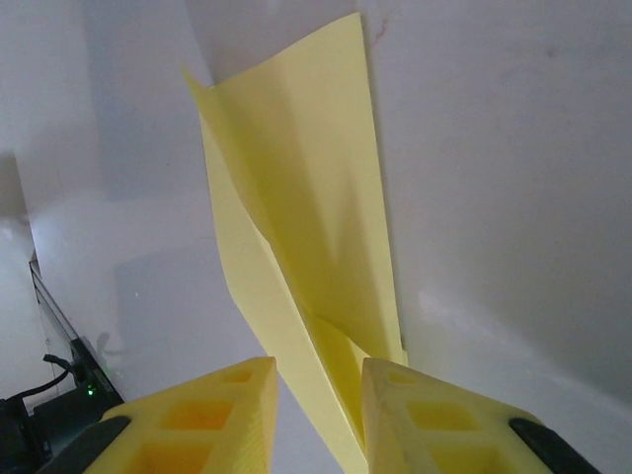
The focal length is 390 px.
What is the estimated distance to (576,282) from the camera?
0.283 ft

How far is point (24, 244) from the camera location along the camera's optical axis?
600mm

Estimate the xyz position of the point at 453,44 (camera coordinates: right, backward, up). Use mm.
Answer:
(34, -93, 46)

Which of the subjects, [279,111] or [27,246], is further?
[27,246]

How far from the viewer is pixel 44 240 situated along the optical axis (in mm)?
504

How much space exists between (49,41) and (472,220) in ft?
1.157

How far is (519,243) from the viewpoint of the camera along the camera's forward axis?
9.3cm

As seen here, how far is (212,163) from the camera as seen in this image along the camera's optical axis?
178 mm

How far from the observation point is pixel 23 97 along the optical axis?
15.89 inches

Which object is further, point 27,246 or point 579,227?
point 27,246

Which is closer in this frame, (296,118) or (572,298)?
(572,298)

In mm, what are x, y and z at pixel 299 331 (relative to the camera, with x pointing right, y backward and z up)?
(-6, -160, -39)

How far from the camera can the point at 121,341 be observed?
13.88 inches

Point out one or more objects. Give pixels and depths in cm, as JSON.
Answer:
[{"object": "paper plane", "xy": [306, 197], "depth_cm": 14.0}]

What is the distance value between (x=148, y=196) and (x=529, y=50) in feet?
0.704

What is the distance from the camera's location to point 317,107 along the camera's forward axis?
0.417 ft

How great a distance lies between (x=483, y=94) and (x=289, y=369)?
133mm
